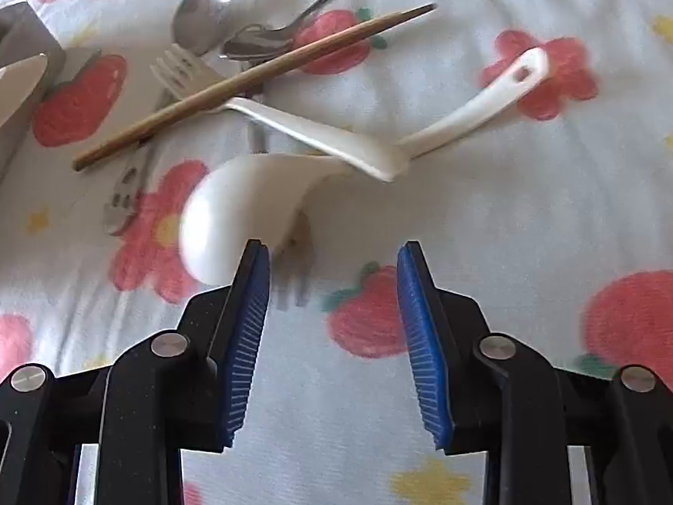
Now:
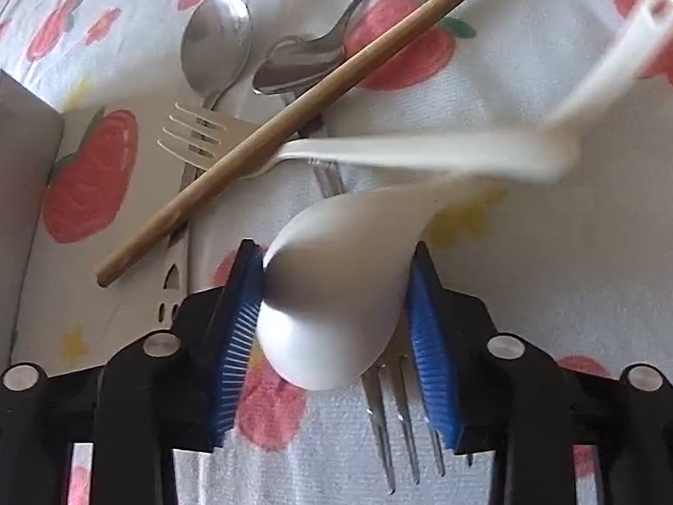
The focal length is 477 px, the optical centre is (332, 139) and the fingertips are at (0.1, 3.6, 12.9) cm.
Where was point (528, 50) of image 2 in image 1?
[422, 70]
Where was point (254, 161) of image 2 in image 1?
[210, 103]
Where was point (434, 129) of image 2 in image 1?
[331, 118]
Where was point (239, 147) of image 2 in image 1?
[201, 90]
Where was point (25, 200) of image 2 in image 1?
[22, 110]
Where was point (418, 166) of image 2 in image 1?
[309, 143]
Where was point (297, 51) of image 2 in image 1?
[258, 35]
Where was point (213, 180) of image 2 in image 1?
[178, 110]
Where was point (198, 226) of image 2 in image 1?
[159, 140]
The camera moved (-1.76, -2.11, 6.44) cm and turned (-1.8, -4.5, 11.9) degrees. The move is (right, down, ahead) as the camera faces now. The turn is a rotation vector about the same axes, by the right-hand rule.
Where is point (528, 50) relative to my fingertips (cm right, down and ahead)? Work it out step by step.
Match in image 1: (422, 70)
Lens distortion: too large to triangulate
Estimated depth ≈ 15.1 cm
Right of the camera ≈ 6.7 cm
Down from the camera ≈ -3.0 cm
Offset = (right, down, depth) - fingertips = (6.7, -3.0, 15.1) - (0.1, 3.6, 12.9) = (6.6, -6.6, 2.2) cm
Between the fingers? no
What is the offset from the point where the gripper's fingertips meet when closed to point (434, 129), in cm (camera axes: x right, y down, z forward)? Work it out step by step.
Match in image 1: (331, 118)
Lens distortion: small
With the camera's turn undone = (331, 118) rotated by (1.8, 4.5, -11.9) degrees = (362, 100)
Shift in x = 362 - 434 = -72 px
Pixels from centre = 362 - 332 = 30 px
Depth = (focal length × move right - pixels from centre × move ahead) / shift = (477 × (-1.76) - 30 × 6.44) / (-72) = (-839.52 - 193.2) / (-72) = -1032.72 / (-72) = 14.3 cm
Right of the camera = (x - centre x) × depth / focal length = (434 - 332) × 14.3 / 477 = 3.1 cm
Down from the camera = (y - centre y) × depth / focal length = (129 - 139) × 14.3 / 477 = -0.3 cm
Offset = (right, down, depth) - fingertips = (3.1, -0.3, 14.3) - (0.1, 3.6, 12.9) = (3.0, -3.9, 1.4) cm
Between the fingers? no
